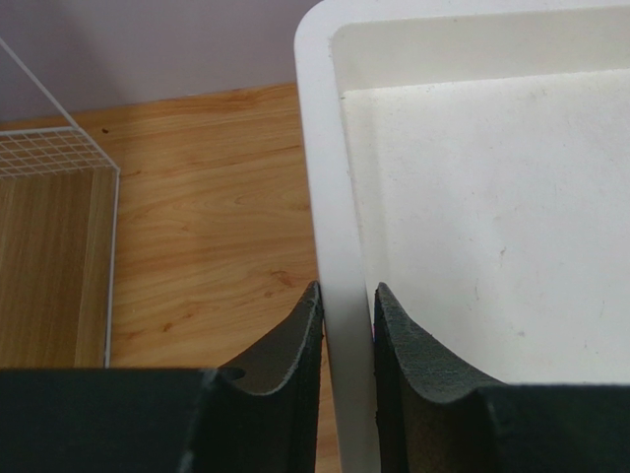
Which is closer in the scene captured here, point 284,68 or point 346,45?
point 346,45

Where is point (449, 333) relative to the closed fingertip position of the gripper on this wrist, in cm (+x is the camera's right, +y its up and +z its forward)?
(4.0, -1.8, 1.3)

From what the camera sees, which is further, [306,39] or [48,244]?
[48,244]

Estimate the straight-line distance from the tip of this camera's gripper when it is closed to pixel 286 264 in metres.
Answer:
0.275

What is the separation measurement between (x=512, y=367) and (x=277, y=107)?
40.9 cm

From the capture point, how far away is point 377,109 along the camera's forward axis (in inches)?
7.49

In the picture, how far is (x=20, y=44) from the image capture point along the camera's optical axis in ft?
1.381

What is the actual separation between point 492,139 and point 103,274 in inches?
14.50

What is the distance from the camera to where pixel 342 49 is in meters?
0.172

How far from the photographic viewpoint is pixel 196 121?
493 mm

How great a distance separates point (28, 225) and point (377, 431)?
1.432 ft

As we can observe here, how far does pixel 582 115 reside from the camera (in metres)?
0.185

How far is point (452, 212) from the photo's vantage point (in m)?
0.176

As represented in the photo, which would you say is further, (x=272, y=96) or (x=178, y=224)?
(x=272, y=96)

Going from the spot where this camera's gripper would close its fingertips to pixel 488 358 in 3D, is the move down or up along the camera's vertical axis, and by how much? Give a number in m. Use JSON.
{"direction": "down", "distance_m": 0.027}

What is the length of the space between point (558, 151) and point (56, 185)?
460mm

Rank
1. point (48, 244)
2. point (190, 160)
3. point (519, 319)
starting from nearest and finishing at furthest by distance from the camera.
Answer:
1. point (519, 319)
2. point (48, 244)
3. point (190, 160)

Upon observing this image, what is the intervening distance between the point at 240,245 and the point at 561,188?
313 millimetres

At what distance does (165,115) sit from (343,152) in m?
0.406

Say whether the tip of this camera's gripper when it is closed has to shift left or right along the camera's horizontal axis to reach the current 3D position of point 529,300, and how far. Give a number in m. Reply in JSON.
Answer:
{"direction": "right", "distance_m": 0.074}

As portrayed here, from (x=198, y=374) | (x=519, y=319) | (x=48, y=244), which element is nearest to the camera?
(x=198, y=374)

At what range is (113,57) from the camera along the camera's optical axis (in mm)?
447

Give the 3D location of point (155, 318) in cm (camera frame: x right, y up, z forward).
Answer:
(-14.7, -7.6, 40.6)

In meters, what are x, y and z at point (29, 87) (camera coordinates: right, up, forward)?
(-0.292, 0.153, 0.463)

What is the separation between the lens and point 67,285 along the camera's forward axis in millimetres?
411

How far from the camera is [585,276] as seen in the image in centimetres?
16.5

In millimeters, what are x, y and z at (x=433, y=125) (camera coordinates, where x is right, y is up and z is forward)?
(54, 50, 187)
